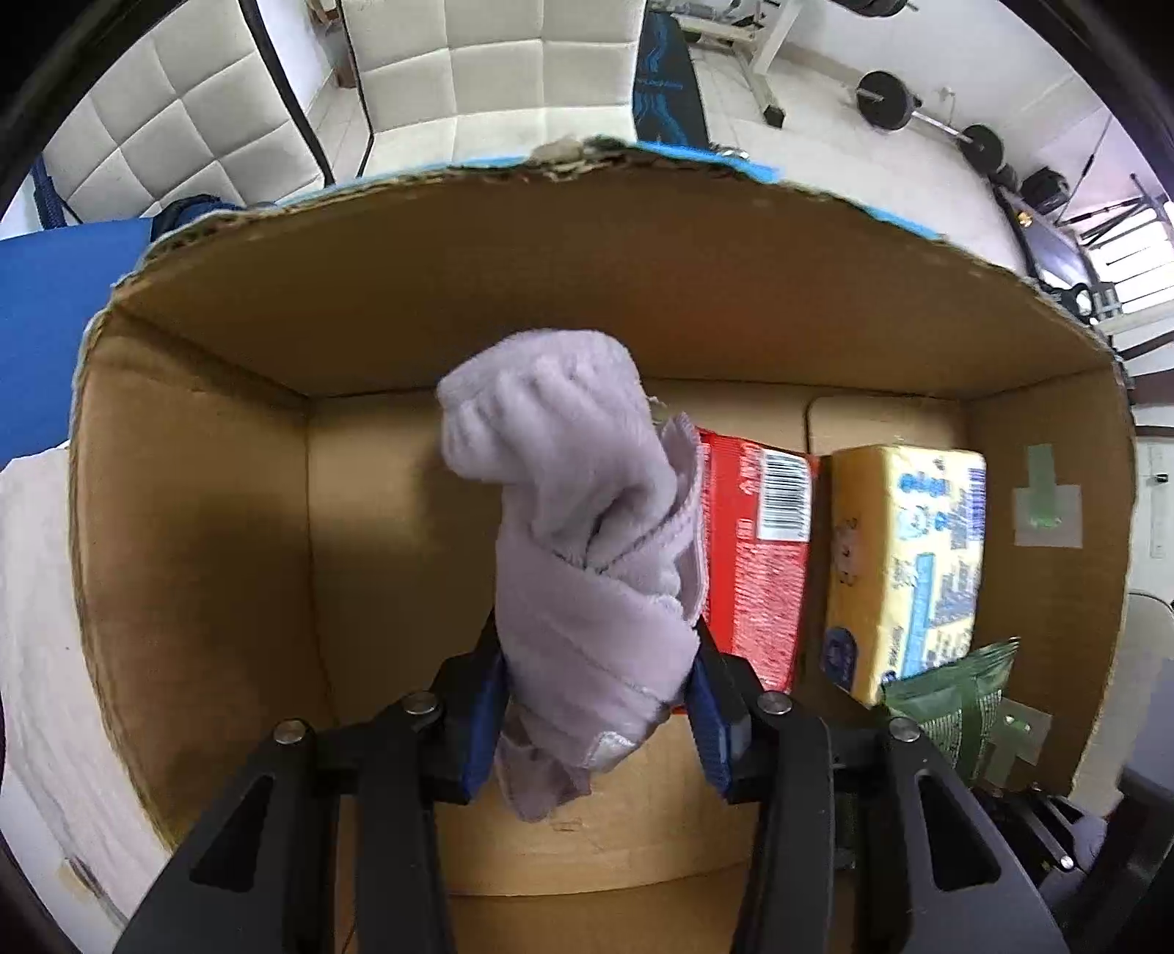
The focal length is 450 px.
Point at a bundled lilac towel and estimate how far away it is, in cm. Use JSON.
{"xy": [579, 529], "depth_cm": 8.5}
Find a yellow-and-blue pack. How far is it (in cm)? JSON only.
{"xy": [909, 566], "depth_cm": 11.6}
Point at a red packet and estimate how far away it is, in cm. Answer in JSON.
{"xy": [755, 556], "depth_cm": 13.2}
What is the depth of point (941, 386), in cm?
15.4
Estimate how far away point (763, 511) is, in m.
0.133
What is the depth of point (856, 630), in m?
0.132
